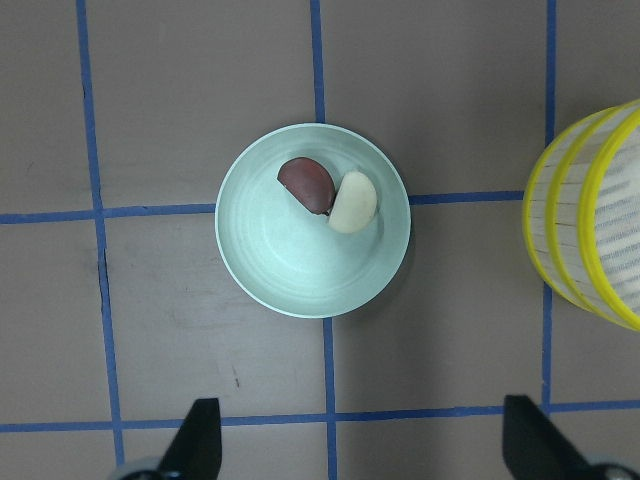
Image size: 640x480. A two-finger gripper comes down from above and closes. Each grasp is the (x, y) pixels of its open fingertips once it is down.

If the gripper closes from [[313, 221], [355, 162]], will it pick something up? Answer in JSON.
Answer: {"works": true}

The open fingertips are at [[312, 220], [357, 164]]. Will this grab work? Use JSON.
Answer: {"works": true}

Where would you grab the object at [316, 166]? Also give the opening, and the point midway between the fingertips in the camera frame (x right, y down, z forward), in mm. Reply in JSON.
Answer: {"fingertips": [[304, 214], [356, 161]], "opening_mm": 77, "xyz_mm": [6, -53, 481]}

